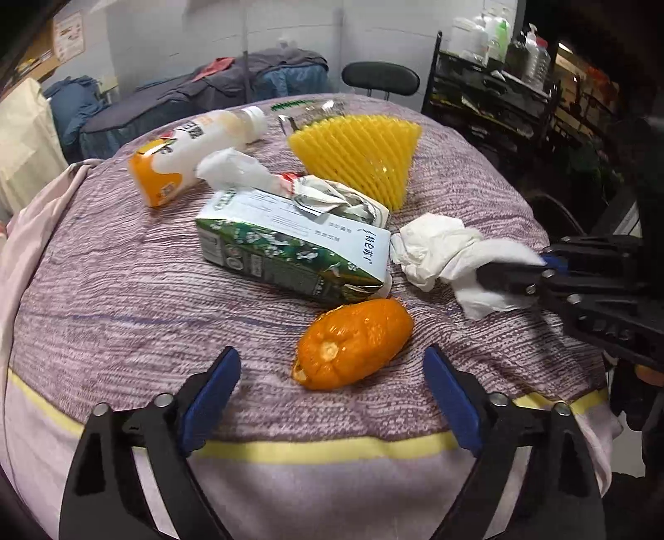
Q: Point 215,390 or the thin white plastic bag at 233,168, which one's closer?
(A) point 215,390
(B) the thin white plastic bag at 233,168
A: (A) point 215,390
Q: depth of point 237,203
(A) 293 mm
(B) 144 mm
A: (B) 144 mm
Q: In three-dimensional space, how far apart are the thin white plastic bag at 233,168 and point 265,313?
(A) 95 mm
(B) 48 mm
A: (A) 95 mm
Q: Point 265,313 nearer to the lens than point 290,367?
(A) No
(B) Yes
A: (A) No
Q: Range to point 482,404?
(A) 67 mm
(B) 128 mm
A: (A) 67 mm
Q: Determine the distance from point 436,306 to point 482,404.
(A) 134 mm
(B) 95 mm
A: (B) 95 mm
Q: If you measured from the camera, would point 436,306 or point 460,354 be closer?
(A) point 460,354
(B) point 436,306
A: (A) point 460,354
